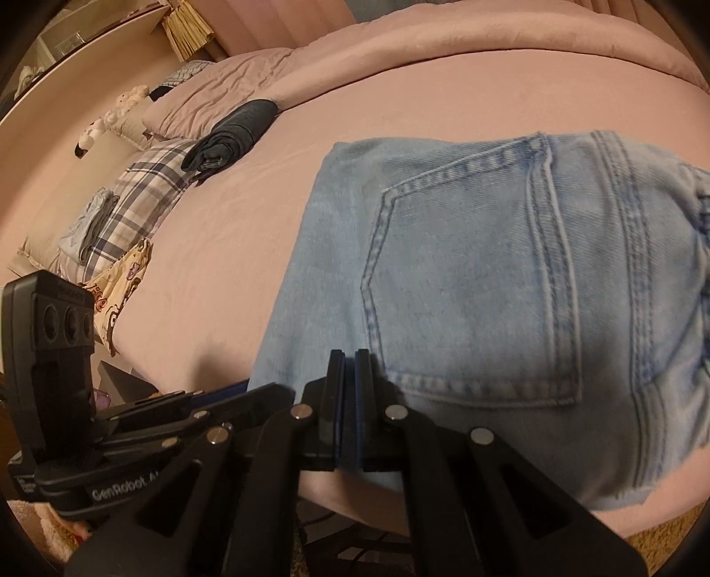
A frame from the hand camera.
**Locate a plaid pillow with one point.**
138,200

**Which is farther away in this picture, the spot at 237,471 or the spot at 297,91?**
the spot at 297,91

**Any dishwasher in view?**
nope

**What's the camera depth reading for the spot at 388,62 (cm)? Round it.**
43 cm

